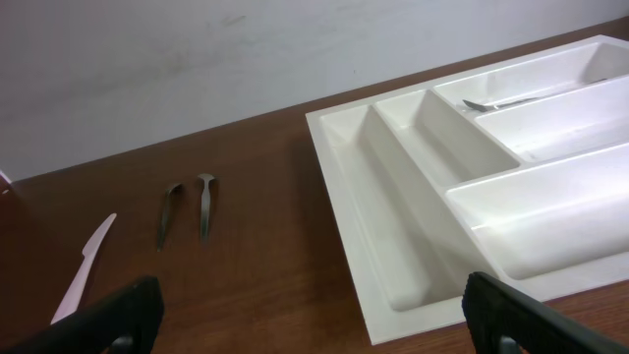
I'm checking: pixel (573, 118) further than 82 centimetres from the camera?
No.
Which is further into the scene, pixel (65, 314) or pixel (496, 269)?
Pixel (65, 314).
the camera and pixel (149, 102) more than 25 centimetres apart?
Yes.
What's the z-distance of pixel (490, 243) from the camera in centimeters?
28.5 centimetres.
